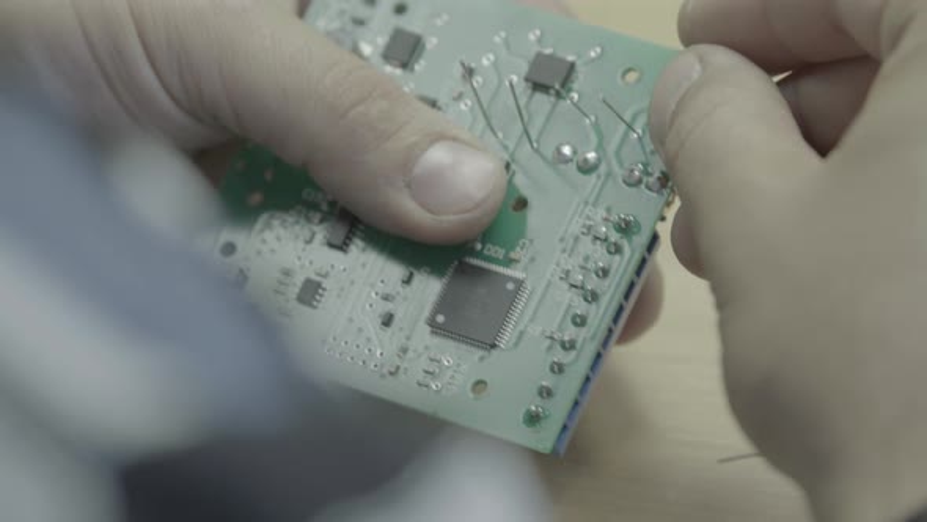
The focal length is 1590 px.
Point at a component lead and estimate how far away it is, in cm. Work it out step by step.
Location: (479, 99)
Edges: (461, 60), (503, 147)
Size in the image = √((503 - 461)² + (147 - 60)²) = 97 px
Real size ≈ 1.9 cm
Distance = focal length · real size / size in the image = 1590 · 1.9 / 97 = 31.1 cm
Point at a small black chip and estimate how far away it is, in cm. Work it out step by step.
Location: (478, 305)
Edges: (429, 324), (525, 286)
Size in the image = √((525 - 429)² + (324 - 286)²) = 103 px
Real size ≈ 1.9 cm
Distance = focal length · real size / size in the image = 1590 · 1.9 / 103 = 29.3 cm
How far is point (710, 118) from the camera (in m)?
0.26
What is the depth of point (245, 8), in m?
0.32
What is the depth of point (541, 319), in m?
0.29
